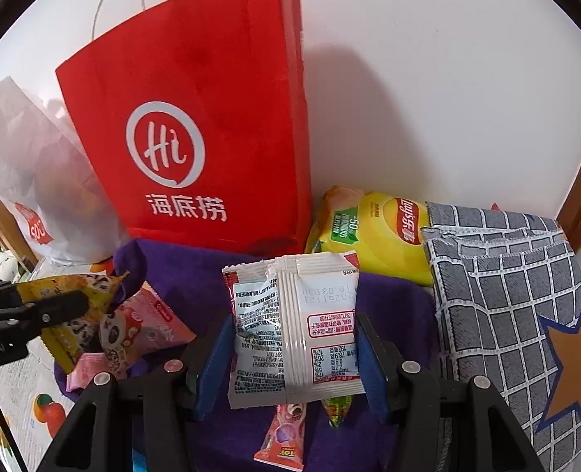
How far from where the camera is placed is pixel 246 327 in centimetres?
10.6

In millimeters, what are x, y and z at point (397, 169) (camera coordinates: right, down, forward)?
(134, -86, 292)

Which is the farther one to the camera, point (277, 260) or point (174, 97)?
point (174, 97)

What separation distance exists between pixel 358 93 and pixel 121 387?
0.997 ft

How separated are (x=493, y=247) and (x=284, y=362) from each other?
25.7cm

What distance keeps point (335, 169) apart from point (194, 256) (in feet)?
0.646

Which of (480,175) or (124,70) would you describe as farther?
(480,175)

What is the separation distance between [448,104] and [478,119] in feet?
0.153

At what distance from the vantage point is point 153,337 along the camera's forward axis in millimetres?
190

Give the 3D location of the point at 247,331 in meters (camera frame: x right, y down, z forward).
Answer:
(-0.019, 0.042, 0.105)

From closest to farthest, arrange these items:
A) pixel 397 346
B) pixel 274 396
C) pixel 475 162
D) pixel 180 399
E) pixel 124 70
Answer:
pixel 180 399 → pixel 274 396 → pixel 124 70 → pixel 397 346 → pixel 475 162

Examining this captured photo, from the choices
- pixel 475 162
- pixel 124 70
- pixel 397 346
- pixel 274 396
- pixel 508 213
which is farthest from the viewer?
pixel 475 162

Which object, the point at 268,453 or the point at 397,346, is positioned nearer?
the point at 268,453

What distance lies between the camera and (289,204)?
20.0cm

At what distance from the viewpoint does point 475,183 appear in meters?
0.276

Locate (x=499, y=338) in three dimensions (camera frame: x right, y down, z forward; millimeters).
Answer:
(201, 94, 165)

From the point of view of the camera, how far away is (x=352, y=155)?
29.1cm

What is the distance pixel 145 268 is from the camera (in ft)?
0.893

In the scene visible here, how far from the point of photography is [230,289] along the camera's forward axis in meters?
0.114

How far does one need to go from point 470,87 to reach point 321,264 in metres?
0.279

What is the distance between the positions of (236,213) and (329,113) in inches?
6.14

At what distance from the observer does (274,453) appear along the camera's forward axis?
13.5 centimetres

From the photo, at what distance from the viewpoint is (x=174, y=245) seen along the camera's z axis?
0.263 meters
